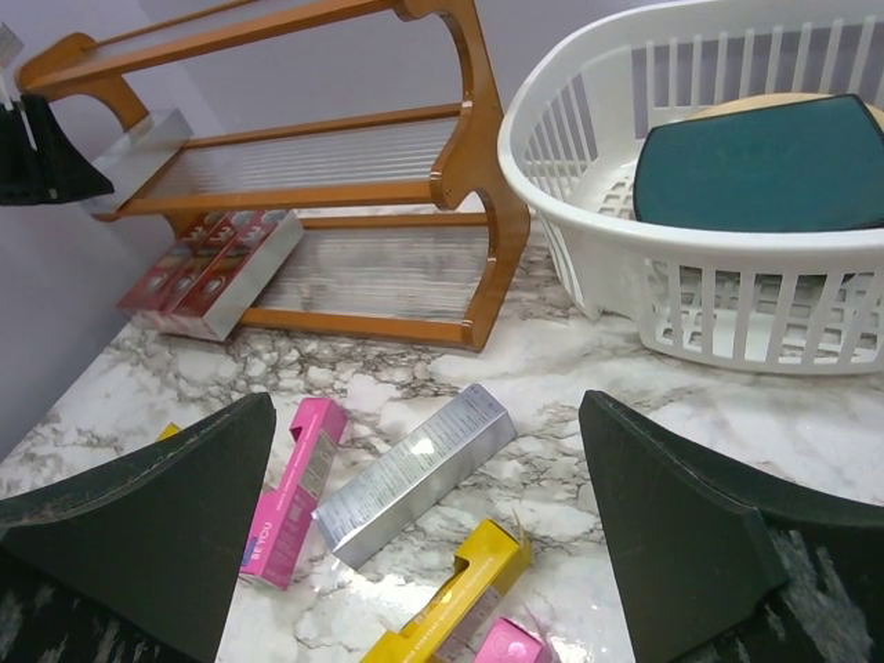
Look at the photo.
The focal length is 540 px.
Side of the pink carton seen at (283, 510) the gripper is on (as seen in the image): right
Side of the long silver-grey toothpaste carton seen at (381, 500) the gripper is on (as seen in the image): right
